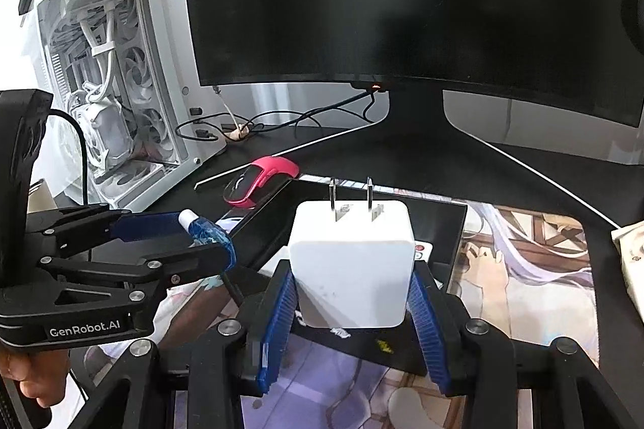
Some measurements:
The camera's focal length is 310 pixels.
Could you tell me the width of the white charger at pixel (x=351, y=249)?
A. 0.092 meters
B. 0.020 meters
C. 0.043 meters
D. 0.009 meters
C
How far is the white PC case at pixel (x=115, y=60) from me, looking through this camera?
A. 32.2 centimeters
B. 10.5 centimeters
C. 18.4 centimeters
A
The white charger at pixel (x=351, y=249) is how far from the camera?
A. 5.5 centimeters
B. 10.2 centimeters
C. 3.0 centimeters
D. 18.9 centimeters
B
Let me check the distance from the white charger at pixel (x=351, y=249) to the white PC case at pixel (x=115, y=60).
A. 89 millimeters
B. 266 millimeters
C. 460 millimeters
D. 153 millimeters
C
